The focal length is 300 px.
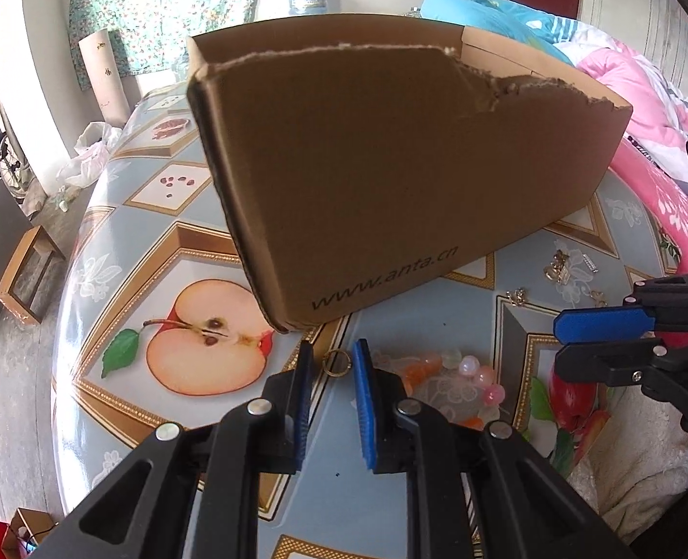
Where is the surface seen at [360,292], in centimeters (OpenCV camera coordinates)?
(0.7, 0.5, 11.9)

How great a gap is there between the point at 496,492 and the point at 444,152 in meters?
0.091

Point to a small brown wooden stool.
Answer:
(27, 272)

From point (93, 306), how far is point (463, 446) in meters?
0.186

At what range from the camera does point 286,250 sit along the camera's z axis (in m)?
0.082

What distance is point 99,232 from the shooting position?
0.524 ft

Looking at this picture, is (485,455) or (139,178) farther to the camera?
(139,178)

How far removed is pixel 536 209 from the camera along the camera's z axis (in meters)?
0.134

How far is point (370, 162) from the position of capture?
70 millimetres

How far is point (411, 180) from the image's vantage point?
0.081m

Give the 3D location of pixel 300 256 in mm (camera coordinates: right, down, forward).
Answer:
(-13, -7, 87)

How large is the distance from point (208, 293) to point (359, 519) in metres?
0.121

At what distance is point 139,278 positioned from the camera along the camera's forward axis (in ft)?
0.452

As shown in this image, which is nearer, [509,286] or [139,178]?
[509,286]

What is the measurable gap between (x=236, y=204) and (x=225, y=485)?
2.54 inches

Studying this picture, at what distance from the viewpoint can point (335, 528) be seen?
7.8 centimetres

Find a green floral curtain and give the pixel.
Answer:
(159, 7)

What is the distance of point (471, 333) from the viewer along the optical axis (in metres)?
0.127

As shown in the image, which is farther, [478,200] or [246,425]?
[478,200]
